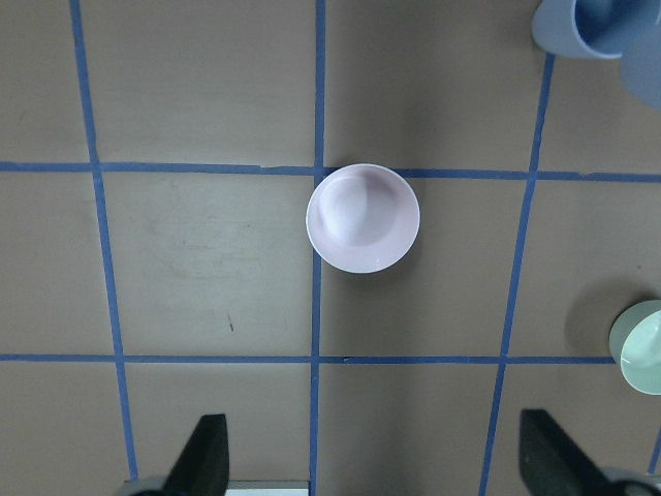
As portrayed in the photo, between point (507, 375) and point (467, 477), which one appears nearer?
point (507, 375)

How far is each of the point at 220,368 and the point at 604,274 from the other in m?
0.488

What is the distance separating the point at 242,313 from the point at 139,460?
26.0cm

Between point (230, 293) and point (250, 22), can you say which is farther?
point (230, 293)

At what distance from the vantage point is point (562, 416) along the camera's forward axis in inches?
25.43

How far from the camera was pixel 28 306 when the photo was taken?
0.566 meters

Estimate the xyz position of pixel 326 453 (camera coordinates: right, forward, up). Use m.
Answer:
(-0.009, 0.649, -0.275)

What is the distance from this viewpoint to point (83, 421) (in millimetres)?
618

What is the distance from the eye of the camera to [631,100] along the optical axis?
1.709ft

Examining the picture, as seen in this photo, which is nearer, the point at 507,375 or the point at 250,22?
the point at 250,22

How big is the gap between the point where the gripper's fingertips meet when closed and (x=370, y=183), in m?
0.393

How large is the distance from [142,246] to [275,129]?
204 mm

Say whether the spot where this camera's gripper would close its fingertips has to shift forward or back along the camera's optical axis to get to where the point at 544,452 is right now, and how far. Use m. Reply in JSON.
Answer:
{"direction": "back", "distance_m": 0.032}

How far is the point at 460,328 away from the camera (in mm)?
598

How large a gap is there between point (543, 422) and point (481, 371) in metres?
0.515

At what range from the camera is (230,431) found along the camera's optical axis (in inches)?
24.91

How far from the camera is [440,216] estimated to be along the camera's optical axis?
55.2 centimetres

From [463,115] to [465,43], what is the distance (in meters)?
0.071

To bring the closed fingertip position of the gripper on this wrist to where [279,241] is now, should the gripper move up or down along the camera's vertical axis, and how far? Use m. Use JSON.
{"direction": "up", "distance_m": 0.067}

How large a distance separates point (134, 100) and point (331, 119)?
0.675 ft

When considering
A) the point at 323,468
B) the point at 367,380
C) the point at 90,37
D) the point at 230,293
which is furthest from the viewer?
the point at 323,468

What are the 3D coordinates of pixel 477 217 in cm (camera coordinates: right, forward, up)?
(16.7, 55.4, 3.8)

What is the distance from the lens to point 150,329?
0.582 metres

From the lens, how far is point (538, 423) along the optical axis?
0.438 feet

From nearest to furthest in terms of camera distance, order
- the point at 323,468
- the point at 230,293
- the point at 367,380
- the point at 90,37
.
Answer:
1. the point at 90,37
2. the point at 230,293
3. the point at 367,380
4. the point at 323,468

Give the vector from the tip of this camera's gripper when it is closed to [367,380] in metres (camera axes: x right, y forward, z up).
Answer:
(0.031, 0.456, -0.111)

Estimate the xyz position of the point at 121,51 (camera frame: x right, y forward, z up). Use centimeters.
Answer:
(-21.5, 48.4, 20.1)
